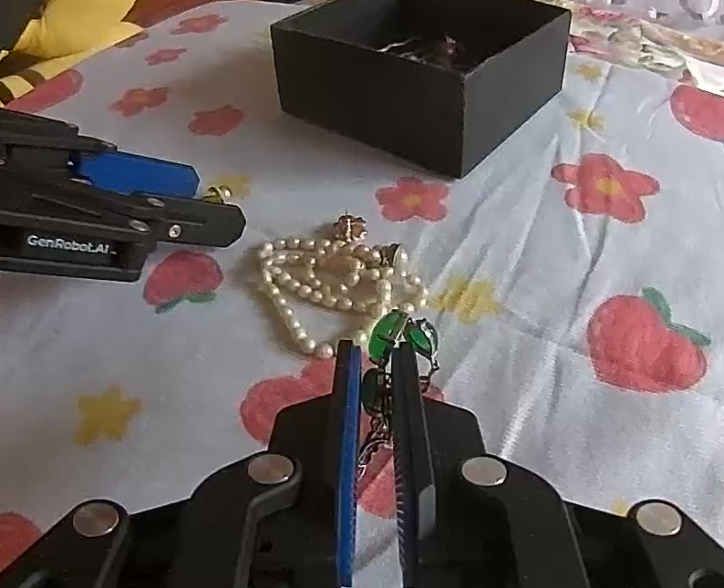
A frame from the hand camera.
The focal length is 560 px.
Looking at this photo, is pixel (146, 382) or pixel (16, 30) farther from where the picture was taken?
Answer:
pixel (146, 382)
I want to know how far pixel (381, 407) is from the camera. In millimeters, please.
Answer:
117 mm
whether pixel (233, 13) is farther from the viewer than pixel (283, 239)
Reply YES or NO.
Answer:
YES
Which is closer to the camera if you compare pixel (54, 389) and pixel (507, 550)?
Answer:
pixel (507, 550)
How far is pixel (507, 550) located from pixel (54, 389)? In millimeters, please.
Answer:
182 mm
